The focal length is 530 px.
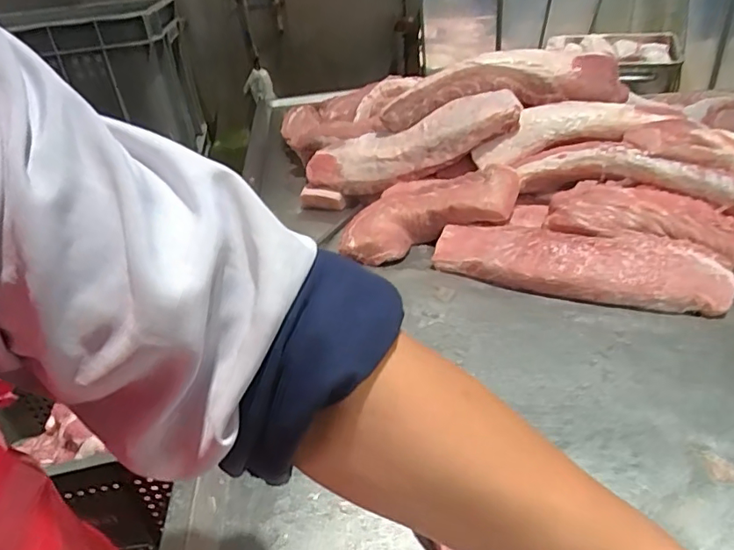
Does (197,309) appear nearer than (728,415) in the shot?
Yes

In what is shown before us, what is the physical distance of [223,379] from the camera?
240 millimetres

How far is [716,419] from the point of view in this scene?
1.930 ft

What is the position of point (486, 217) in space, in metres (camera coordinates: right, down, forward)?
(0.208, -0.099, 0.921)

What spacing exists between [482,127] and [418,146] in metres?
0.128

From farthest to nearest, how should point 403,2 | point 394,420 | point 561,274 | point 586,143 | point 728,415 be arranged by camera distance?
point 403,2, point 586,143, point 561,274, point 728,415, point 394,420

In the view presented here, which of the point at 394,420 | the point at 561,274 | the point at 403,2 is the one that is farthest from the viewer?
the point at 403,2

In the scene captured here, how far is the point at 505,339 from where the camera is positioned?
2.447 ft

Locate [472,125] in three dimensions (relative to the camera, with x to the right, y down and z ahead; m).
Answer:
(0.199, -0.283, 1.002)

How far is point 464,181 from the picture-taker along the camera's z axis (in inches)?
38.92

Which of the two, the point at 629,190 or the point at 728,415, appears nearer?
the point at 728,415

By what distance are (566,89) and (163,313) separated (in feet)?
3.380

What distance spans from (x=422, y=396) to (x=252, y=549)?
13.34 inches

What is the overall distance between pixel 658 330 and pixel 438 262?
13.58 inches

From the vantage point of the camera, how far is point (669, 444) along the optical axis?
1.849 ft

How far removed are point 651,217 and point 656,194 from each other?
3.23 inches

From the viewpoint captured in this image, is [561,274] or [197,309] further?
[561,274]

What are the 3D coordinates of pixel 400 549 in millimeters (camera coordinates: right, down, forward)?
(31, 254, 484)

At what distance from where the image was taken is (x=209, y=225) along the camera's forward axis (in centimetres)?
22.7

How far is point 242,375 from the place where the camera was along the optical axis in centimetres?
22.9

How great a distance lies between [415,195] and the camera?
3.312 ft

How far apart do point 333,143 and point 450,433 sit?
1.029m

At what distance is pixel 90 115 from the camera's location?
0.220 metres
